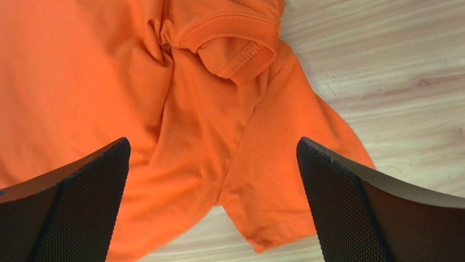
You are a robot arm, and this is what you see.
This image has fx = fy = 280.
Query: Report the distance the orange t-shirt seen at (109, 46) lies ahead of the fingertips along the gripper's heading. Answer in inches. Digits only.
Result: 7.2
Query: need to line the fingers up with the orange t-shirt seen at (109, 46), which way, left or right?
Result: left
